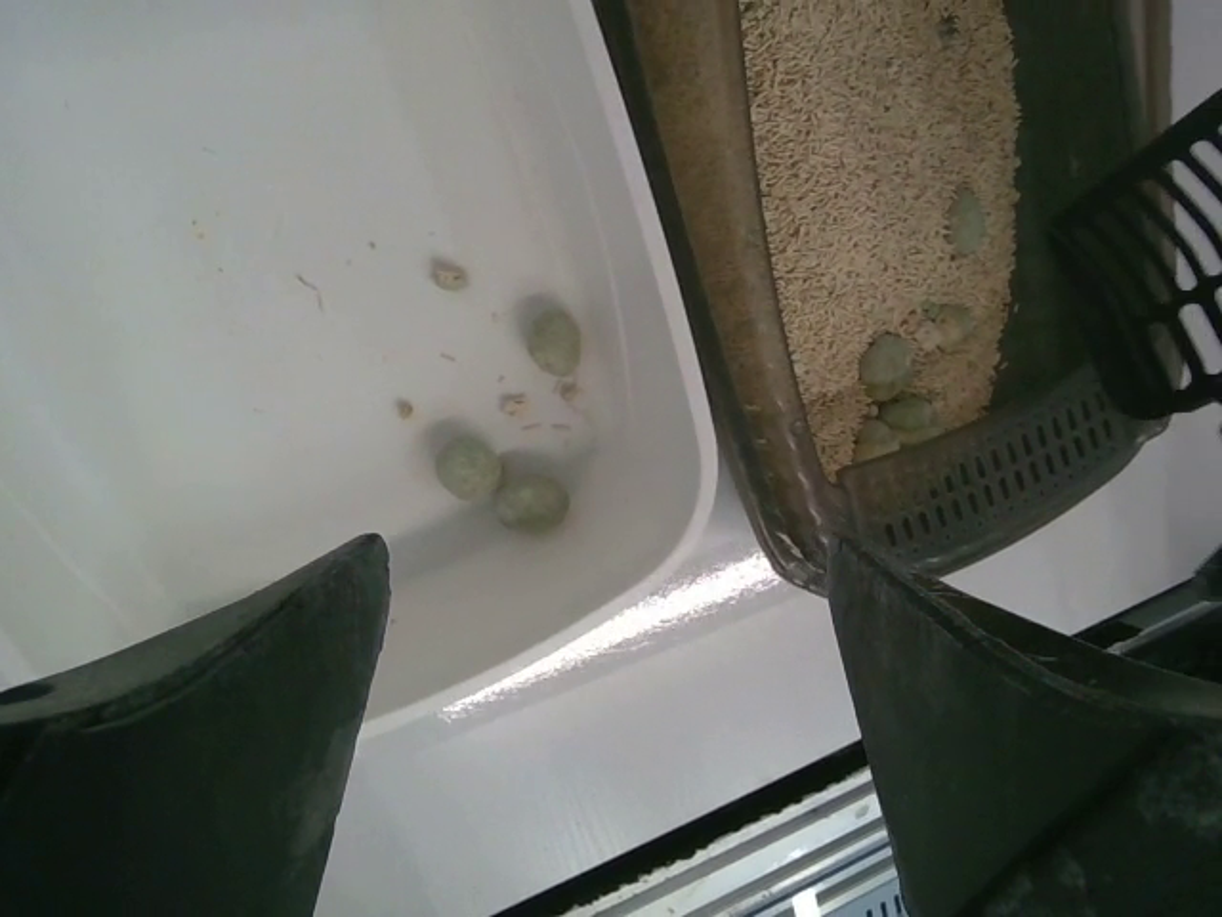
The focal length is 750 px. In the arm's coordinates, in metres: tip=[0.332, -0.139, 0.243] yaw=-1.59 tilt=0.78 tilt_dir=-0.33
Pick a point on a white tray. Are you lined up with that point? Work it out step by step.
White tray: pixel (239, 176)
Going straight down, the gripper lands at: (479, 435)
Gap right in the picture ≈ -0.099 m
Gap up in the picture ≈ 0.116 m
Picture right, in the arm's axes = (cos(yaw), sin(yaw)) = (cos(-1.59), sin(-1.59)) = (-0.019, -1.000)
Picture up, in the arm's axes = (-sin(yaw), cos(yaw)) = (1.000, -0.019)
Move = gap right × picture right + gap up × picture up = -0.099 × (-0.019, -1.000) + 0.116 × (1.000, -0.019) = (0.118, 0.097) m
New position = tip + move = (0.332, -0.139) + (0.118, 0.097) = (0.450, -0.042) m
Distance to move = √(0.118² + 0.097²) = 0.153 m
Lined up (within 0.02 m)? 0.153 ≥ 0.02, so no
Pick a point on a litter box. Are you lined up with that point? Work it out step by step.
Litter box: pixel (944, 501)
Going straight down, the gripper lands at: (479, 435)
Gap right in the picture ≈ 0.219 m
Gap up in the picture ≈ -0.036 m
Picture right, in the arm's axes = (cos(yaw), sin(yaw)) = (cos(-1.59), sin(-1.59)) = (-0.019, -1.000)
Picture up, in the arm's axes = (-sin(yaw), cos(yaw)) = (1.000, -0.019)
Move = gap right × picture right + gap up × picture up = 0.219 × (-0.019, -1.000) + (-0.036) × (1.000, -0.019) = (-0.040, -0.218) m
New position = tip + move = (0.332, -0.139) + (-0.040, -0.218) = (0.292, -0.357) m
Distance to move = √((-0.040)² + (-0.218)²) = 0.222 m
Lined up (within 0.02 m)? 0.222 ≥ 0.02, so no
